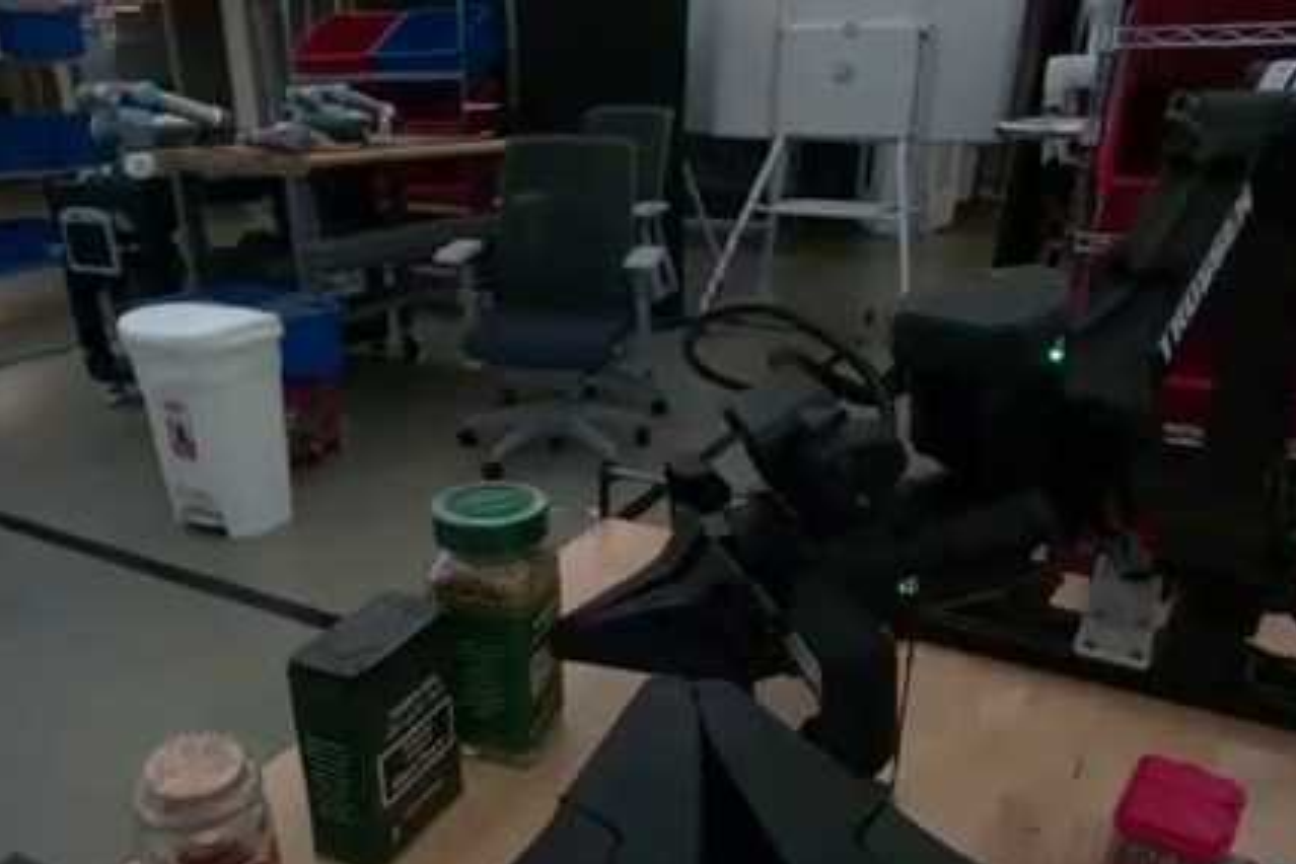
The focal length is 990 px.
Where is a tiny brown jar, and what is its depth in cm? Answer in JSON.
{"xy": [202, 835], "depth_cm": 30.0}
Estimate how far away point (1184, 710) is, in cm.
69.5
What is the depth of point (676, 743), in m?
0.087
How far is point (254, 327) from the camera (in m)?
2.658
